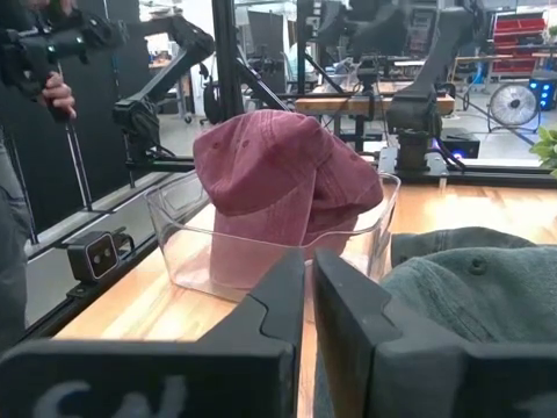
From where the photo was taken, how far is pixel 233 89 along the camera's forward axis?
0.763 metres

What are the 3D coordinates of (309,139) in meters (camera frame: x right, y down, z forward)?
(0.027, -0.061, 0.333)

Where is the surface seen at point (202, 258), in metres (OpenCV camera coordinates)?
(-0.081, 0.052, 0.395)

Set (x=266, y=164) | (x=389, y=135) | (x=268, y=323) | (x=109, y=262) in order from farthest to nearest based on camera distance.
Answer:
(x=389, y=135) > (x=109, y=262) > (x=266, y=164) > (x=268, y=323)

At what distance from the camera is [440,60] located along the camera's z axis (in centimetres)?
68.3

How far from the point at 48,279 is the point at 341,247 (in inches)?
77.27

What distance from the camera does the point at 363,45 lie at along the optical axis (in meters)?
0.513

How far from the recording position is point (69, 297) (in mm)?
406

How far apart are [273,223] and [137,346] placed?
321 mm

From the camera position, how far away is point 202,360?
0.034 m

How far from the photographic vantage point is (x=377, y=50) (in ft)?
1.686

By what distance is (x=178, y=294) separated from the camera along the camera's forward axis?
0.425 meters

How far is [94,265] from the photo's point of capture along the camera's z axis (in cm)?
41.8

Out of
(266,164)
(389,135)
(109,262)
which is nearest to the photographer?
(266,164)

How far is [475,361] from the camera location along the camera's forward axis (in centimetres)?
3.6

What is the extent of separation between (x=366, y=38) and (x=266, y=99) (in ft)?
0.970

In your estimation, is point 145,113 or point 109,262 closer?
point 109,262

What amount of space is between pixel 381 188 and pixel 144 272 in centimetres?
30.8

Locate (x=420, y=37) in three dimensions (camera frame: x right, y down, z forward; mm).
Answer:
(191, -230, 508)

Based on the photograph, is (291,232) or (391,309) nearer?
(391,309)

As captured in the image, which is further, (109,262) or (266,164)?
(109,262)

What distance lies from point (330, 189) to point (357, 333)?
0.303 metres

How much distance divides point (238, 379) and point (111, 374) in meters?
0.012
